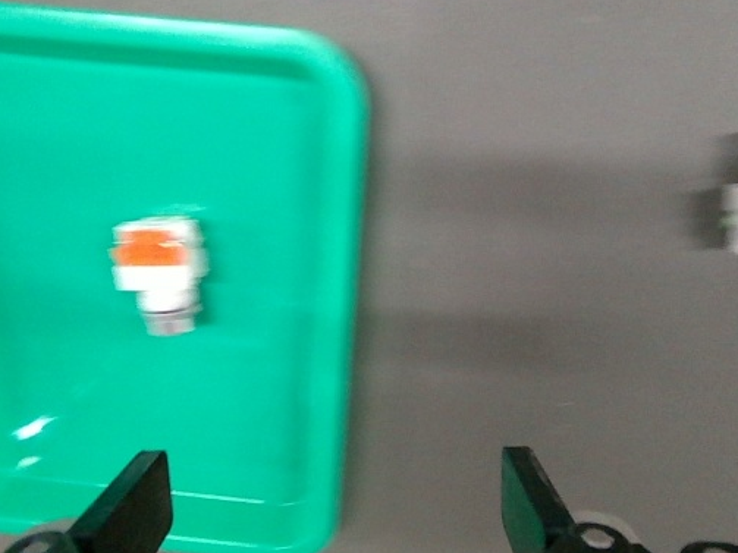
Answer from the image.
Tell me the up/down offset of the orange block relative to the end effector's line of sight in the wrist image.
(A) down 5.3 cm
(B) up 5.3 cm
Answer:
B
How far left/right must the TCP travel to sit in line with the orange block?
(A) right 10.5 cm
(B) left 10.5 cm
Answer:
B
Along the gripper's forward direction, how far do the fingertips have left to the orange block?
(A) 28.8 cm
(B) 14.5 cm
Answer:
B
